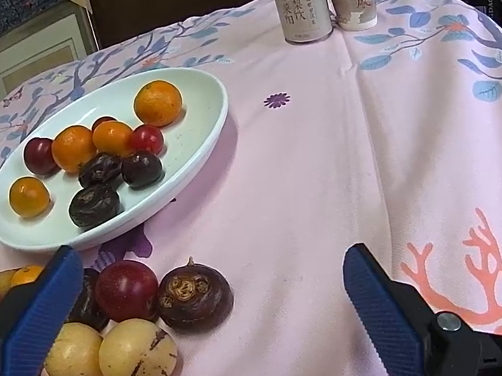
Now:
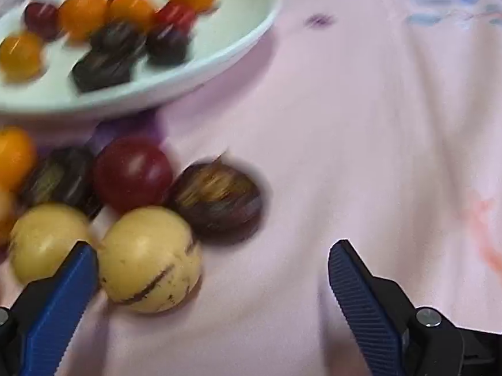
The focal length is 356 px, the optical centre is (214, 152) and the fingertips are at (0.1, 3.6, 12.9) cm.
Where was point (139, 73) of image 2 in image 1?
[123, 197]
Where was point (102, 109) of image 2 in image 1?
[99, 238]
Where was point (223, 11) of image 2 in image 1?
[188, 117]
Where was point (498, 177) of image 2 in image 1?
[444, 219]
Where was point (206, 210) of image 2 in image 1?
[179, 310]
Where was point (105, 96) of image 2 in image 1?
[99, 228]
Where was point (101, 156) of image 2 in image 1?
[98, 280]
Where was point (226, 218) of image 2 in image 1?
[196, 313]
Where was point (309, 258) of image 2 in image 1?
[269, 334]
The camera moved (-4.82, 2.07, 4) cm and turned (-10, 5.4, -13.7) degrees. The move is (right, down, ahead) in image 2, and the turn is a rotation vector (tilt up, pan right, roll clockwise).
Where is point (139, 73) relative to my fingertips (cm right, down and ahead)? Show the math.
Match in image 1: (123, 197)
Lens distortion: small
Without the rotation = (123, 197) rotated by (10, -5.4, 13.7) degrees = (86, 108)
Disparity in x = 86 − 139 = -53 px
Pixels from centre = 86 − 214 = -128 px
Depth = (focal length × move right − pixels from centre × move ahead) ÷ disparity = (356 × (-4.82) − (-128) × 4) ÷ (-53) = (-1715.92 − (-512)) ÷ (-53) = -1203.92 ÷ (-53) = 22.7 cm
Right of the camera ≈ -5.0 cm
Down from the camera ≈ -5.3 cm
Offset = (right, down, depth) − fingertips = (-5.0, -5.3, 22.7) − (0.1, 3.6, 12.9) = (-5.1, -8.9, 9.8) cm
Between the fingers? no
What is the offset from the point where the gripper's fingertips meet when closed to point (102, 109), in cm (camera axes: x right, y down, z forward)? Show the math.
Match in image 1: (99, 238)
Lens distortion: too large to triangulate
Depth by eye ≈ 18.0 cm
Right of the camera ≈ -5.9 cm
Down from the camera ≈ -2.3 cm
Offset = (right, down, depth) − fingertips = (-5.9, -2.3, 18.0) − (0.1, 3.6, 12.9) = (-6.0, -5.9, 5.1) cm
Between the fingers? no
